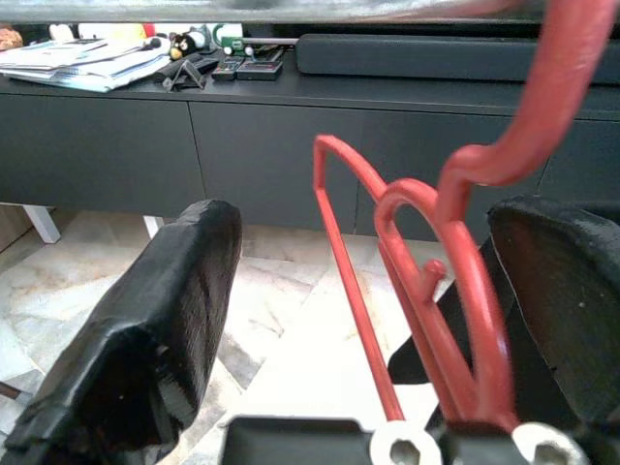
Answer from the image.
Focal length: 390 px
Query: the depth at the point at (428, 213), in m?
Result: 0.100 m
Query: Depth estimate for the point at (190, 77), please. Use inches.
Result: 34.9 in
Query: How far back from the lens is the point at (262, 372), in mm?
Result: 958 mm
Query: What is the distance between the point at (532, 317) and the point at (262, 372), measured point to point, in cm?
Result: 94.9 cm
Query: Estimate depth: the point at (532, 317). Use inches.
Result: 3.3 in
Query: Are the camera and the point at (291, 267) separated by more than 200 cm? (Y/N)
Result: N
